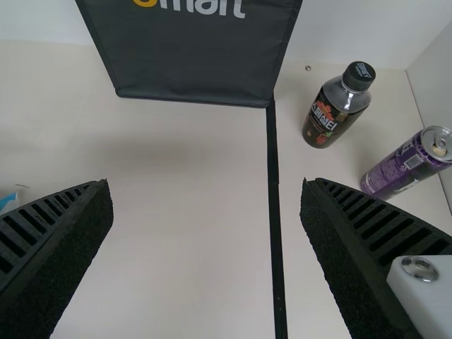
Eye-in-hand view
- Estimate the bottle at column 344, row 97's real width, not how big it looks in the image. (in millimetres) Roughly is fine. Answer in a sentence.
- The estimated width of the bottle at column 344, row 97 is 70mm.
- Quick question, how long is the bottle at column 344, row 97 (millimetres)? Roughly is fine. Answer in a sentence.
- The actual length of the bottle at column 344, row 97 is close to 163mm.
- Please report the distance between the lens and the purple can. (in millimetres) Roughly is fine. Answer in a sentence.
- The scene depth at the purple can is 350mm.
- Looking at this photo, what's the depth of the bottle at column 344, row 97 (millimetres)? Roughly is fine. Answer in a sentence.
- From the viewpoint of this photo, the bottle at column 344, row 97 is 401mm away.
